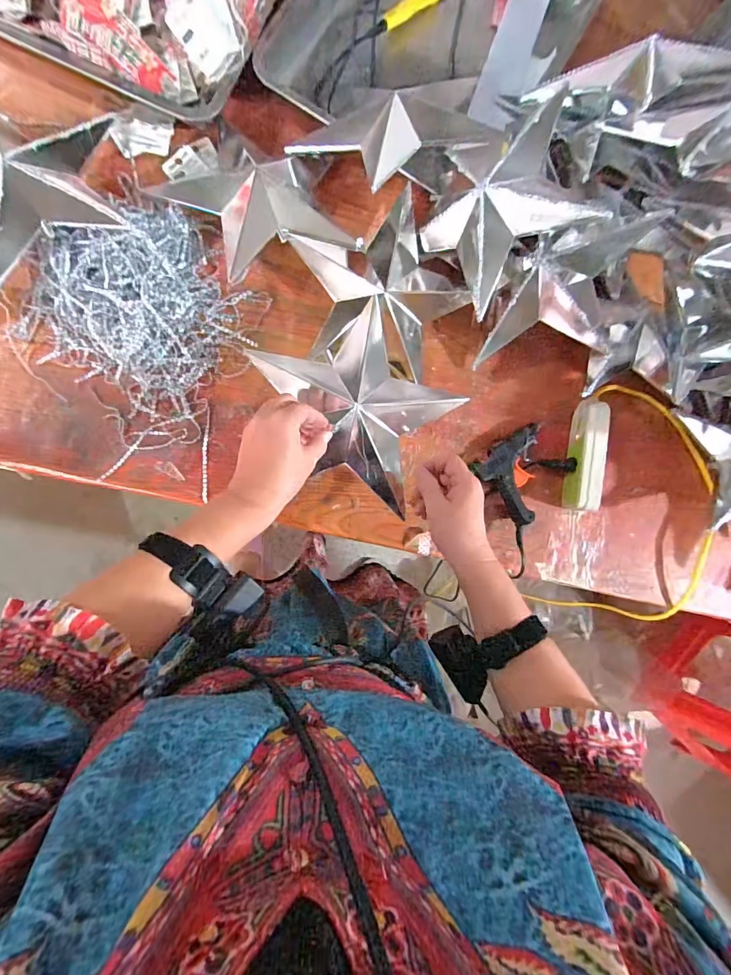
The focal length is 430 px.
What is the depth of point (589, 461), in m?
0.557
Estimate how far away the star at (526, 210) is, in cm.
51.4
